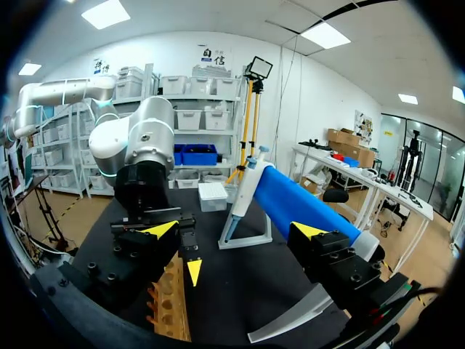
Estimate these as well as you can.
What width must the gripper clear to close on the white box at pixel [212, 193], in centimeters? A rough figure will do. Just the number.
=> 11
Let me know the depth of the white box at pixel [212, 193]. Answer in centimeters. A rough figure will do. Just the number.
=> 59
